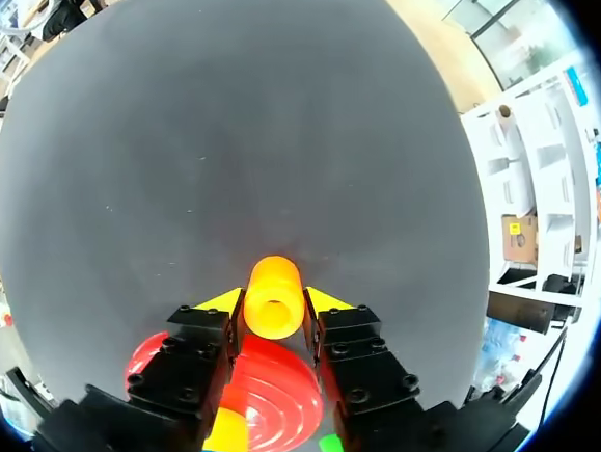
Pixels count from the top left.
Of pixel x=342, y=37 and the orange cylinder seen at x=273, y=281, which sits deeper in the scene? pixel x=342, y=37
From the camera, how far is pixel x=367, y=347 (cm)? about 7.0 centimeters
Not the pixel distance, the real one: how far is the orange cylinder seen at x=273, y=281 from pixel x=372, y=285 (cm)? about 9.1 centimeters
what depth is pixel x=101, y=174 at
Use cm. about 11.7 centimeters
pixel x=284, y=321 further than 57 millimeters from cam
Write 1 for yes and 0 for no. 1
